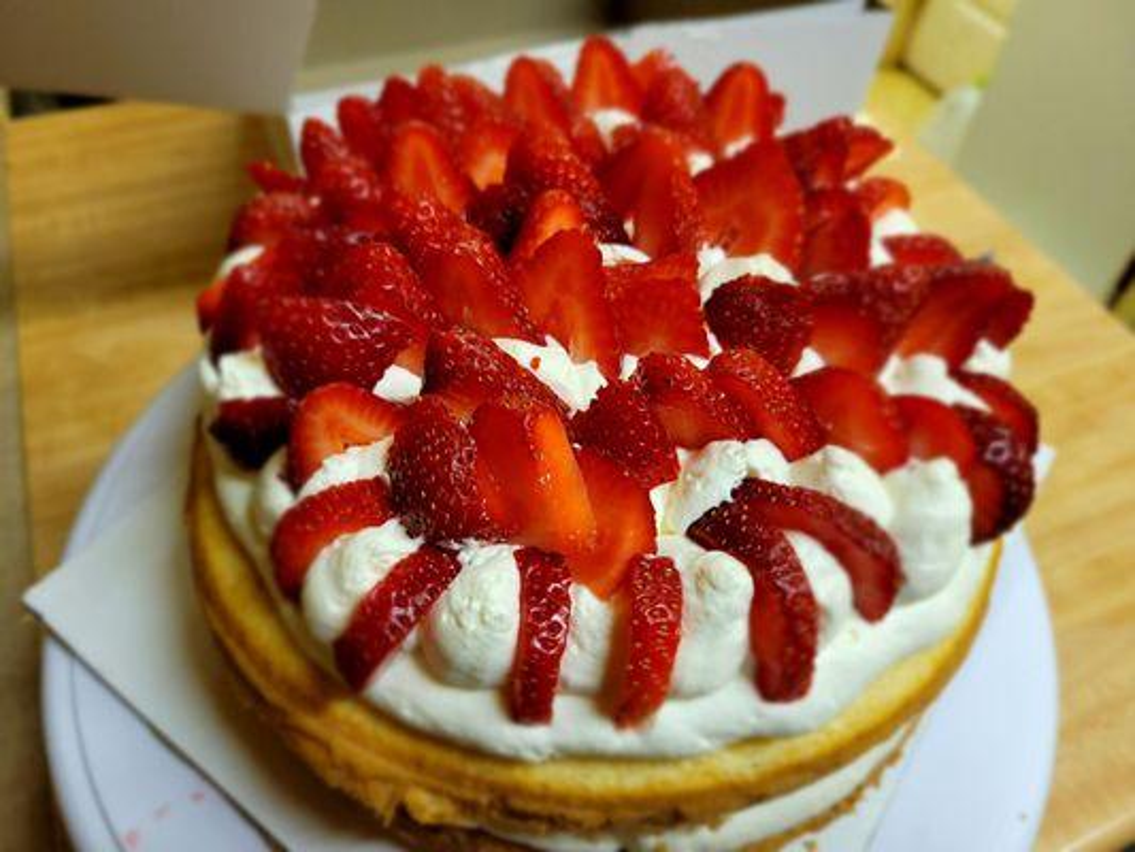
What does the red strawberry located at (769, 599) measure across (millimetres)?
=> 13 mm
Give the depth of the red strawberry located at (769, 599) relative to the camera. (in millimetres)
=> 346 mm
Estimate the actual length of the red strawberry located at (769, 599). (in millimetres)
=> 42 mm
